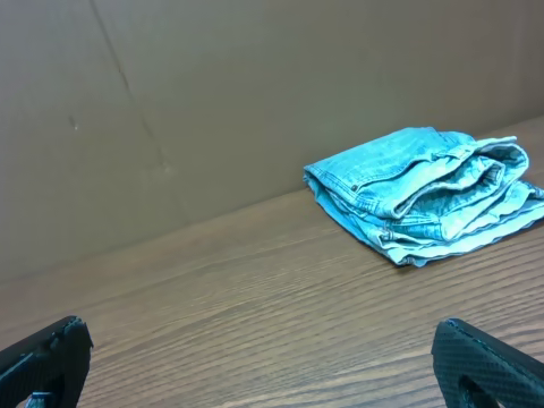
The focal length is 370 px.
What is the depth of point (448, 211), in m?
0.404
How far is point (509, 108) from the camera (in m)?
0.614
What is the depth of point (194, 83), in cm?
54.4
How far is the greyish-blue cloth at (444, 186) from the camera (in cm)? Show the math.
Physical span ≈ 22.2 cm
Opposite edges: (343, 225), (526, 156)
Span in pixels = √((526 − 343)² + (225 − 156)²) = 196 px
Depth = focal length × physical span / span in pixels = 370 × 22.2 / 196 = 41.9 cm
